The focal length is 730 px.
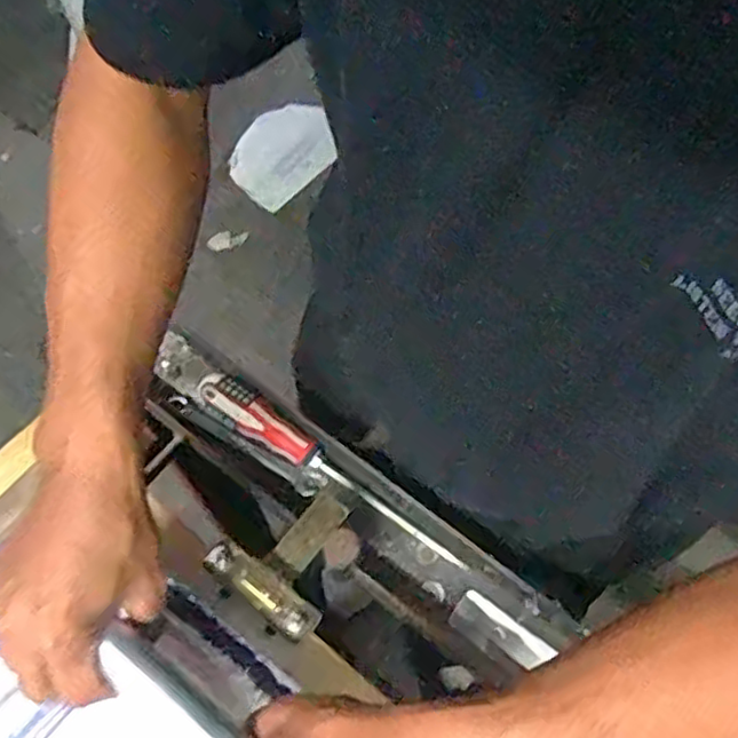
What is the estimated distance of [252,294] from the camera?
0.555 metres

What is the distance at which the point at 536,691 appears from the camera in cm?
32.9

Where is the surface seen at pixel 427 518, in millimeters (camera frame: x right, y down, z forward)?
(43, 109, 535)

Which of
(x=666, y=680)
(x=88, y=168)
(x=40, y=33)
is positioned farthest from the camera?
(x=40, y=33)

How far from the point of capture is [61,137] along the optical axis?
1.260 feet

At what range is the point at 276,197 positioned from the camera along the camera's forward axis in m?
0.458

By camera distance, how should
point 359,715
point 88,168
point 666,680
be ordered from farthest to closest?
point 88,168 > point 359,715 > point 666,680

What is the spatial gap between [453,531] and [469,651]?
0.268ft

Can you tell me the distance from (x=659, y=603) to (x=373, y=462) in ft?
0.835

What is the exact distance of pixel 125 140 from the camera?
378 millimetres

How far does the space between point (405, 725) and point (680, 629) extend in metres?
0.130

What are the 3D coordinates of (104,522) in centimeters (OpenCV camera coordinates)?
(-13.5, 7.9, 38.1)

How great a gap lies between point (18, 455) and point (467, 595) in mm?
330

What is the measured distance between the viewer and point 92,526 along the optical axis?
37.8cm

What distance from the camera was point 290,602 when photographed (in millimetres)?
471

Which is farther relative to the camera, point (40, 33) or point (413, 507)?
point (40, 33)

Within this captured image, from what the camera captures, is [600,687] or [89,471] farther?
[89,471]

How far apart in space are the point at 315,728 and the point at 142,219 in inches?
10.55

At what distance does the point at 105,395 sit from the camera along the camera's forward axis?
15.11 inches

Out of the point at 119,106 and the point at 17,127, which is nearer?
the point at 119,106

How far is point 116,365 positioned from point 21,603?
0.126m

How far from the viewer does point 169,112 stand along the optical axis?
1.261 feet

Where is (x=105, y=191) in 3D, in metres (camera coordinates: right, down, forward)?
(-0.135, -0.091, 0.380)
